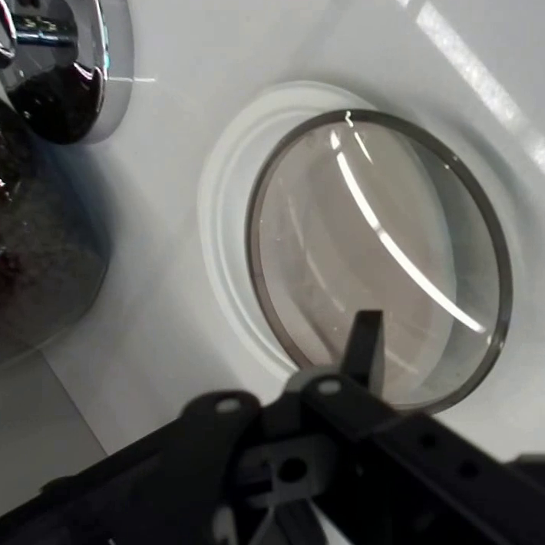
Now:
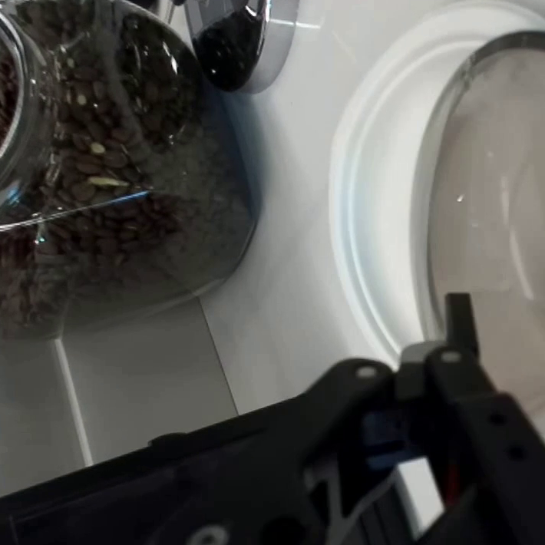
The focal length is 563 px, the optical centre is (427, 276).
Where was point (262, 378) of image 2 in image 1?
[133, 411]
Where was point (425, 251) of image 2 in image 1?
[294, 269]
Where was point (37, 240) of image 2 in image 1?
out of view
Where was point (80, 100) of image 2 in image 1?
out of view
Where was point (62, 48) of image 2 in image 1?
out of view
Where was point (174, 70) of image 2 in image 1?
out of view
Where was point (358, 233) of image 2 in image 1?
[226, 262]
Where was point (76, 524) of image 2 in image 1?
out of view
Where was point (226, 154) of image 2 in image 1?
[69, 204]
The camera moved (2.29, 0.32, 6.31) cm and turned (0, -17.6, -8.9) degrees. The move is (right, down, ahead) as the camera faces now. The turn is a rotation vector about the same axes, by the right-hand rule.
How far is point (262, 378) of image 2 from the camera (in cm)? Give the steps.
In image 1: (133, 411)
Lens distortion: small
With the camera's turn undone = (133, 411) rotated by (0, 17.6, 8.9) degrees = (313, 367)
Shift in x = 313 − 262 = 51 px
Pixels from centre = 313 − 427 = -114 px
Depth = (focal length × move right − pixels from centre × move ahead) ÷ shift = (563 × 2.29 − (-114) × 6.31) ÷ 51 = (1289.27 − (-719.34)) ÷ 51 = 2008.61 ÷ 51 = 39.4 cm
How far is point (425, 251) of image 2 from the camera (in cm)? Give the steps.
In image 1: (294, 269)
Lens distortion: small
With the camera's turn undone = (294, 269) rotated by (0, 17.6, 8.9) degrees = (471, 262)
Shift in x = 471 − 425 = 46 px
Pixels from centre = 471 − 427 = 44 px
Depth = (focal length × move right − pixels from centre × move ahead) ÷ shift = (563 × 2.29 − 44 × 6.31) ÷ 46 = (1289.27 − 277.64) ÷ 46 = 1011.63 ÷ 46 = 22.0 cm
